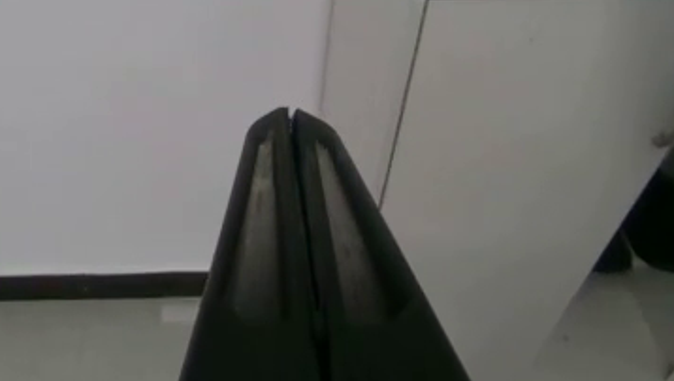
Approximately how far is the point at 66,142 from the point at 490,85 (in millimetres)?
568

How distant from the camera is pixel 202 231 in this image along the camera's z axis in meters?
0.946

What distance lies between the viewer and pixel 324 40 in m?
0.728

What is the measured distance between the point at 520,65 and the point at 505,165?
0.103m

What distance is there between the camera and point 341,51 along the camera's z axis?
64.4 cm

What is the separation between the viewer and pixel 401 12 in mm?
425

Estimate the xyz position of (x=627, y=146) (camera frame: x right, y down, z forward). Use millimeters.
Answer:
(232, -38, 545)

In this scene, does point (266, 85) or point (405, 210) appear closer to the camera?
point (405, 210)

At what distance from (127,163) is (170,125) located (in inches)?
3.70

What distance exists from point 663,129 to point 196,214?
61.1cm

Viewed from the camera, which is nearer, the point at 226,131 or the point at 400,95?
the point at 400,95

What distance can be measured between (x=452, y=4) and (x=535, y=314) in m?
0.444

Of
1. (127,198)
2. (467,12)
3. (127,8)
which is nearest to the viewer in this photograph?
(467,12)

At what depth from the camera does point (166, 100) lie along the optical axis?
0.758 m

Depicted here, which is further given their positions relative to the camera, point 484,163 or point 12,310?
point 12,310

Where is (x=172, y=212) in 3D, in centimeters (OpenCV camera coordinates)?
(-24.9, 3.2, 90.7)

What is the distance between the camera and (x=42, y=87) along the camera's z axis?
71.6 cm

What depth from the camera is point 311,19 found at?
0.707m

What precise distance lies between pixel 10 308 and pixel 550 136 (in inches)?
35.28

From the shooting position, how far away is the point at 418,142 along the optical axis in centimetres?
48.9

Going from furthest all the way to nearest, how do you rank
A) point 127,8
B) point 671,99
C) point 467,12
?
point 127,8 → point 671,99 → point 467,12

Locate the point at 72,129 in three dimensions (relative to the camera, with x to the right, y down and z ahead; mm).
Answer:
(-348, -80, 768)

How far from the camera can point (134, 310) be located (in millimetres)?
1022
